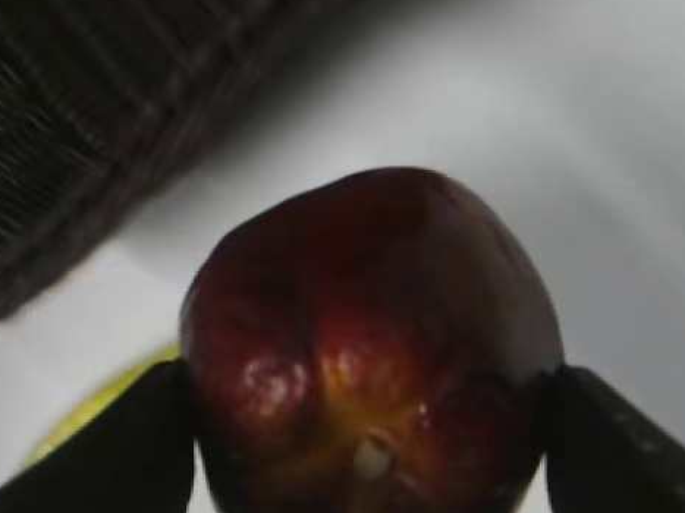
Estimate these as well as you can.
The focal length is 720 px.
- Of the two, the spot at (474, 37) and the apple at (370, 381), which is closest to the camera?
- The apple at (370, 381) is the nearer one.
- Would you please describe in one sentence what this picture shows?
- A shiny dark red fruit that looks like an apple sits between two black gripper fingers above a white surface, with a dark ribbed object at the upper left and part of something yellow at the lower left.
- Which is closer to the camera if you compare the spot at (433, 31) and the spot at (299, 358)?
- Pretty sure it's the spot at (299, 358).
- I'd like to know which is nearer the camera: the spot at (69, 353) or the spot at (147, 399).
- The spot at (147, 399), I think.
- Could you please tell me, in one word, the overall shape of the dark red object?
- Round
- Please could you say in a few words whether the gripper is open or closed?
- Partly open, around an object
